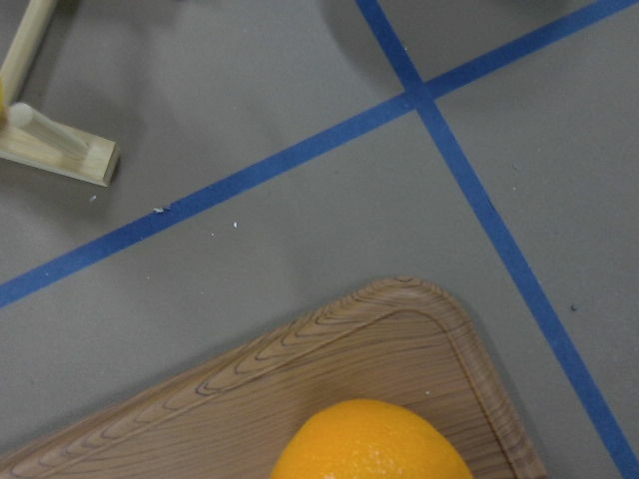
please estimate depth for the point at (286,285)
8.3 inches

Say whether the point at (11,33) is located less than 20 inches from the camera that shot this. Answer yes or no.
yes

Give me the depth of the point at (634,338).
8.3 inches

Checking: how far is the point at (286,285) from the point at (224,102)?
3.7 inches

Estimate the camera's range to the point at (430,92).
8.9 inches

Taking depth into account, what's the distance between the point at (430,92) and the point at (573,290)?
4.5 inches

